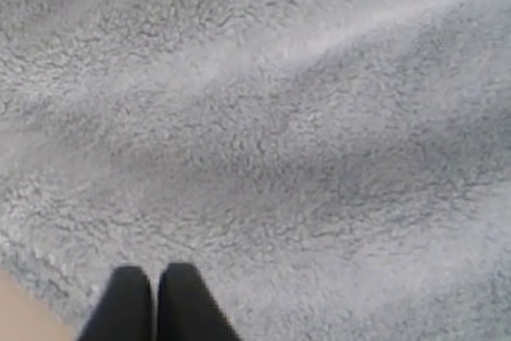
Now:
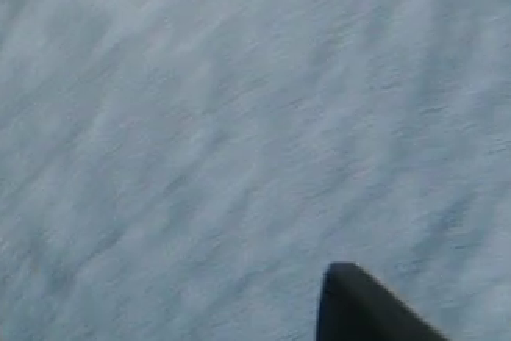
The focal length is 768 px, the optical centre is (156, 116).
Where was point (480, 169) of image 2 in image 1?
out of view
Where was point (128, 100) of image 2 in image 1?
out of view
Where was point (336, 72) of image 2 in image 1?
out of view
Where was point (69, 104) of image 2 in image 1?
out of view
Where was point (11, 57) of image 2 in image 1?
out of view
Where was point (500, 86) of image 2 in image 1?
out of view
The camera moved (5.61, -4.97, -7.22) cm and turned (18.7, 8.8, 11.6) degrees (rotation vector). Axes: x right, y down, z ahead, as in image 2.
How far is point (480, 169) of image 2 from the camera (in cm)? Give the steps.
Match in image 1: out of view, so can't triangulate
Depth by eye: about 25.3 cm
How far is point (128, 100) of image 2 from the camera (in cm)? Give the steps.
Match in image 1: out of view, so can't triangulate
Depth by eye: about 28.0 cm
